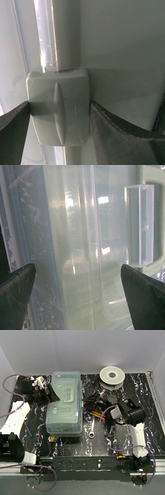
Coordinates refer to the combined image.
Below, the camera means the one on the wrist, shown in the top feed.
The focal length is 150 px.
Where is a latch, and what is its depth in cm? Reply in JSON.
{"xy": [57, 86], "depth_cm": 12.7}
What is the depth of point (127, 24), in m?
0.111
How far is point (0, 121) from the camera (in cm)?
8.9
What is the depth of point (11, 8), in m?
0.121
